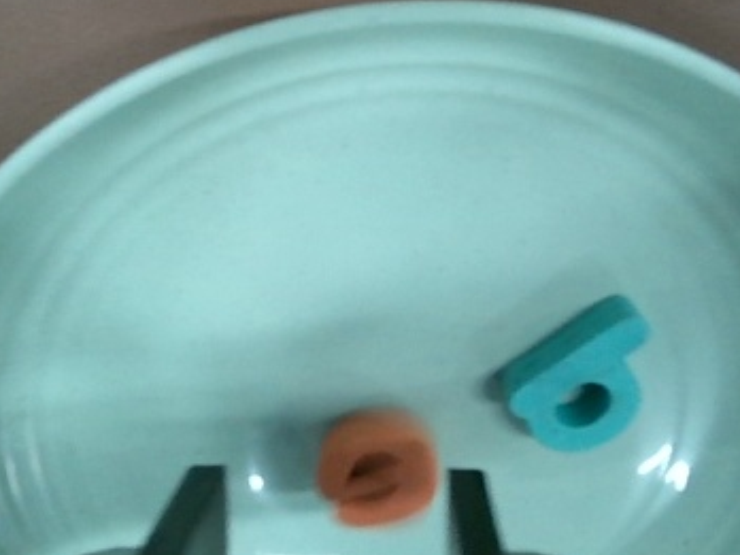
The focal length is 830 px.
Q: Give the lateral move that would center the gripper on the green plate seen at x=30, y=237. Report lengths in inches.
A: 2.0 to the left
